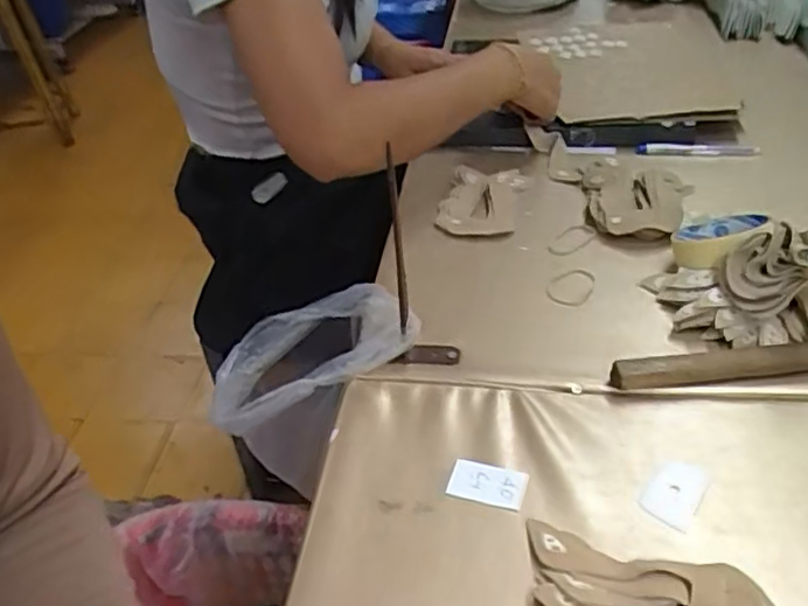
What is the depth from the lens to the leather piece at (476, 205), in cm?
76.9
